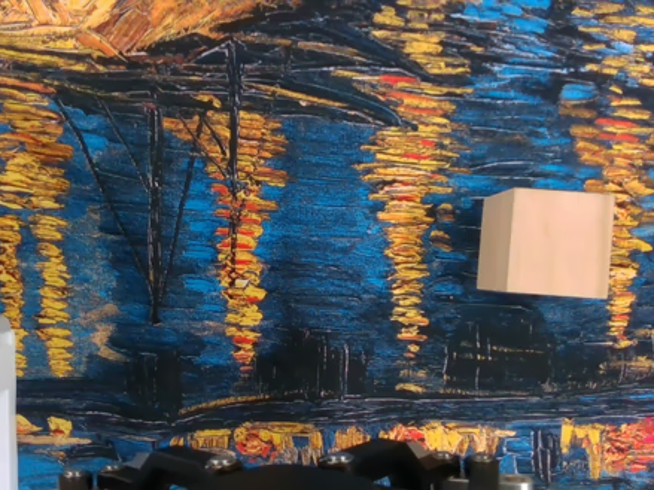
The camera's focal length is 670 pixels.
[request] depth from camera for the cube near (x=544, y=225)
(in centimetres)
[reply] The range from the camera to the cube near (x=544, y=225) is 39.1 cm.
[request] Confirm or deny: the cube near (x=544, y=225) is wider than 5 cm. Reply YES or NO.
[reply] YES
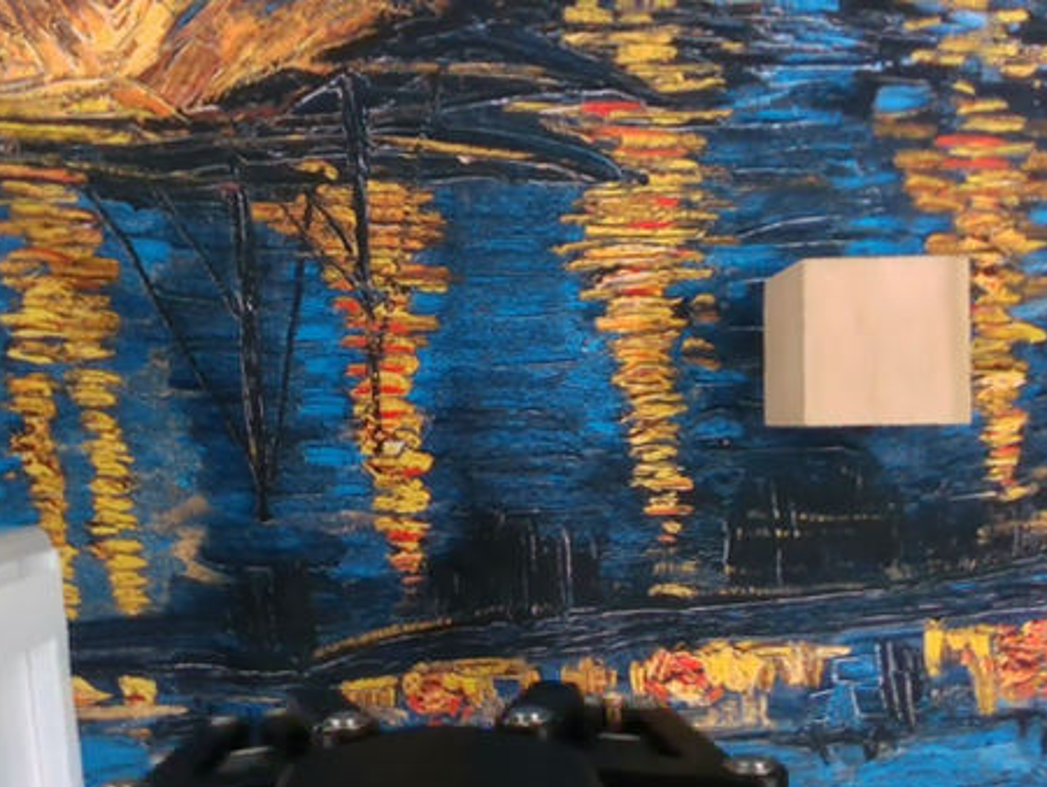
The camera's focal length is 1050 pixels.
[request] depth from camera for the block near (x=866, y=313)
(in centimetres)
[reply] The range from the camera to the block near (x=866, y=313) is 38.1 cm.
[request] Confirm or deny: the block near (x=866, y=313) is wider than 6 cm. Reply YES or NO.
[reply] YES
